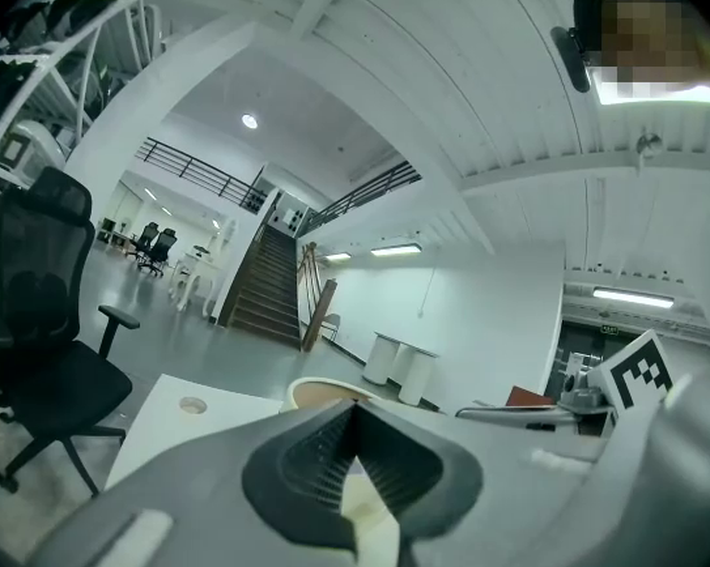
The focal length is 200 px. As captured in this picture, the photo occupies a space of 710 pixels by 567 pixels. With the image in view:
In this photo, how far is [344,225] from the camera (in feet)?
11.995

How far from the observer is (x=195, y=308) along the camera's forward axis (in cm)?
237.3

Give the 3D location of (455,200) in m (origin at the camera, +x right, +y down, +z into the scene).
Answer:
(1.061, -0.895, 1.914)

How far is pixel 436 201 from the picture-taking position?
6.848ft

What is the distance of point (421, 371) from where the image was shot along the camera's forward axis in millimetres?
2232

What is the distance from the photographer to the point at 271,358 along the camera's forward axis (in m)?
2.030

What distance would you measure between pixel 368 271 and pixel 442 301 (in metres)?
1.894

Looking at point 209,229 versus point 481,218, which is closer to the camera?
point 481,218

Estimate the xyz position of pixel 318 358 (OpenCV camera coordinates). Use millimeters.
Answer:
(-557, 1140, 2827)

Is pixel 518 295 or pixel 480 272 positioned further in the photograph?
pixel 480 272

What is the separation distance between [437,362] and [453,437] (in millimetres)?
2850

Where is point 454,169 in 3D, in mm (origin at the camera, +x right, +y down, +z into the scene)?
(987, -1161, 1741)

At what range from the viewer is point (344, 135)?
4.701m

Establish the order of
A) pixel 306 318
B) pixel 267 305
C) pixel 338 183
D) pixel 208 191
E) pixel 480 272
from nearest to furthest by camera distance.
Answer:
pixel 480 272, pixel 267 305, pixel 306 318, pixel 208 191, pixel 338 183

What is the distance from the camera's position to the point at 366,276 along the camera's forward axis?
4.268 meters

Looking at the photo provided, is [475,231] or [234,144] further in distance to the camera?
[234,144]

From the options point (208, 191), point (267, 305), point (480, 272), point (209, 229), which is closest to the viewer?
point (480, 272)

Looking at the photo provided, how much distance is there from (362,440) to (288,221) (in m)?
7.766

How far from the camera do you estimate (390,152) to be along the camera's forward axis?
189.50 inches

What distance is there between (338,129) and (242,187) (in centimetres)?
337.2

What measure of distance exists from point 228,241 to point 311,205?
4.435 meters

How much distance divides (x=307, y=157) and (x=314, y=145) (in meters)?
0.413

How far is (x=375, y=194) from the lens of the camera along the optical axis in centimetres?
346.0
